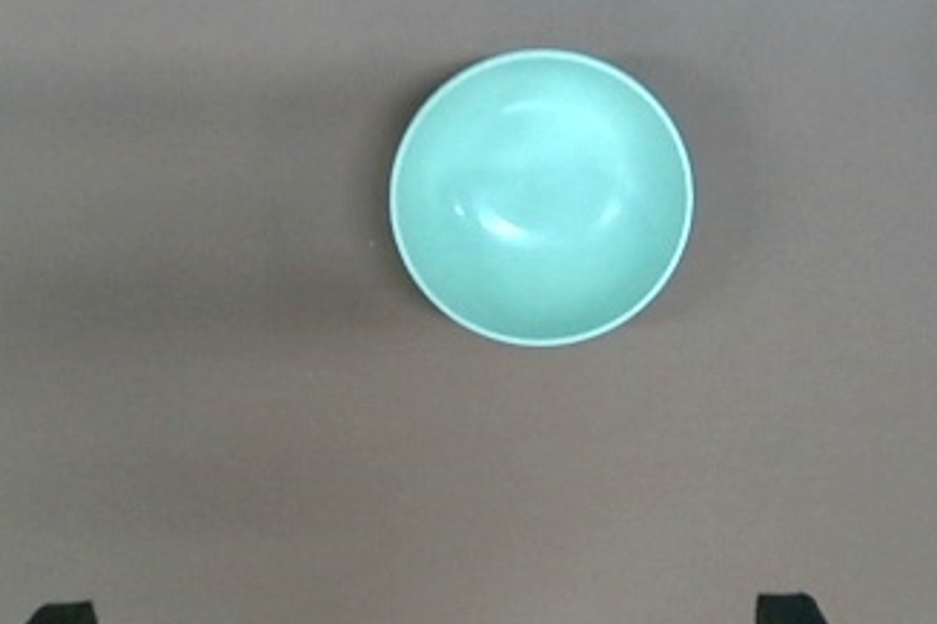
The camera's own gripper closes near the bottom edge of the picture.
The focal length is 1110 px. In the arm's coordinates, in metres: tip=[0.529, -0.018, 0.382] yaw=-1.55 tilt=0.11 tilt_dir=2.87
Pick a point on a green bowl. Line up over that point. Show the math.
Green bowl: at (543, 178)
Spot straight below the gripper: (496, 167)
Offset right in the image ≈ 0.023 m
Offset up in the image ≈ -0.005 m
Image right, in the arm's axes = (cos(yaw), sin(yaw)) = (cos(-1.55), sin(-1.55)) = (0.021, -1.000)
Image up, in the arm's axes = (-sin(yaw), cos(yaw)) = (1.000, 0.021)
Move = offset right × image right + offset up × image up = 0.023 × (0.021, -1.000) + (-0.005) × (1.000, 0.021) = (-0.005, -0.023) m
New position = tip + move = (0.529, -0.018) + (-0.005, -0.023) = (0.524, -0.041) m
Length of the move = √((-0.005)² + (-0.023)²) = 0.024 m
Lined up already (within 0.02 m)? 0.024 ≥ 0.02, so no
